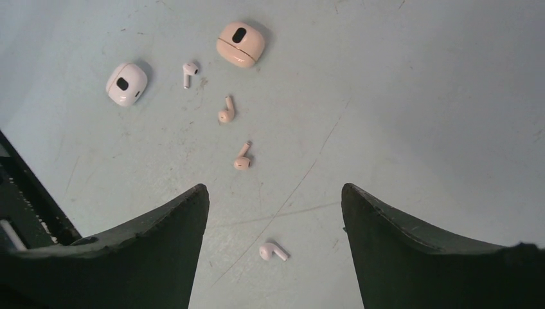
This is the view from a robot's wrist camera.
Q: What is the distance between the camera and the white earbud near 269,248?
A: 29.4 centimetres
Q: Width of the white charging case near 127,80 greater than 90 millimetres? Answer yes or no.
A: No
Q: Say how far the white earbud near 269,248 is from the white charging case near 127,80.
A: 26.5 centimetres
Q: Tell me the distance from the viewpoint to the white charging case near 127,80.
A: 34.1 centimetres
